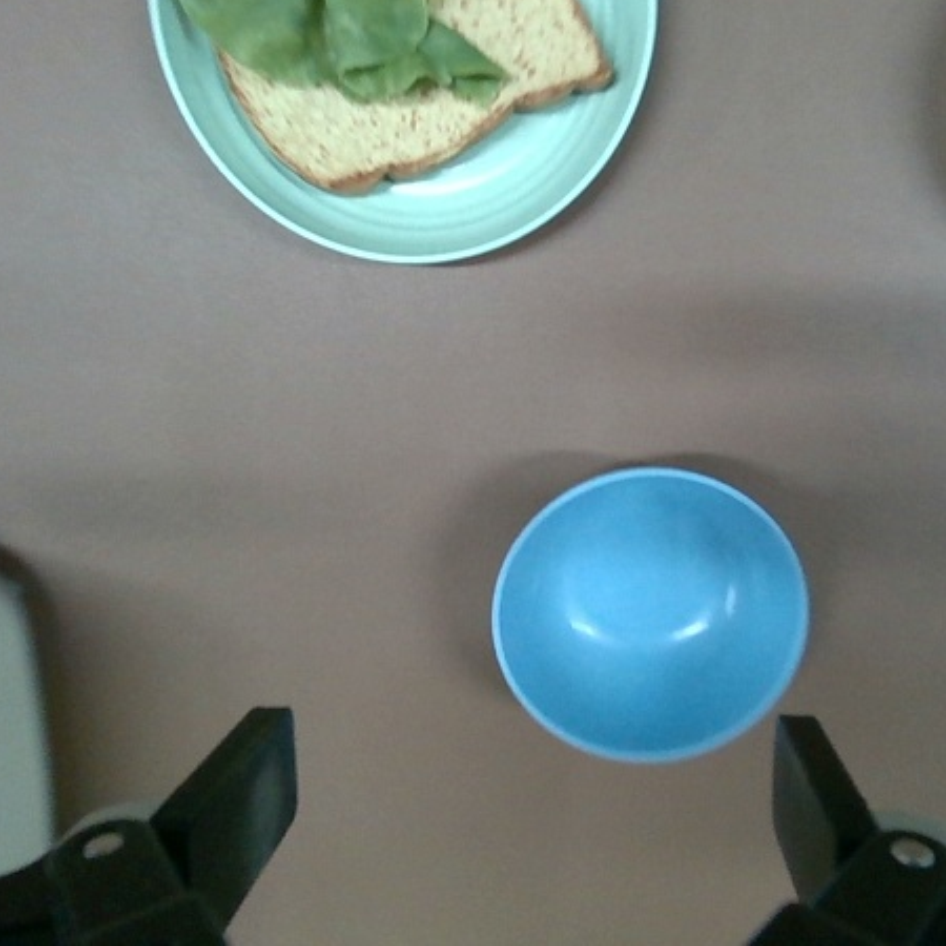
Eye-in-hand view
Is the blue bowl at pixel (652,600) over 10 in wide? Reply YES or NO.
NO
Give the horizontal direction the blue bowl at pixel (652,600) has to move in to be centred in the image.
left
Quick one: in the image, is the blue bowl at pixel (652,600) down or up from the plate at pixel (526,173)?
down
